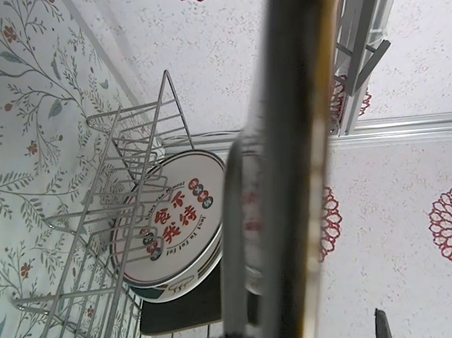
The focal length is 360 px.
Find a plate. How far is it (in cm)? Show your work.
Location: (183, 217)
Edges: (165, 284), (198, 150)
Size in pixels = √((198 − 165)² + (284 − 150)²) = 138 px
True size ≈ 18.7 cm
Distance = focal length × true size ÷ size in pixels = 360 × 18.7 ÷ 138 = 48.8 cm
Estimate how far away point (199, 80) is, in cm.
69.1
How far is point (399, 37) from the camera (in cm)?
59.8
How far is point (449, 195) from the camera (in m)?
0.768
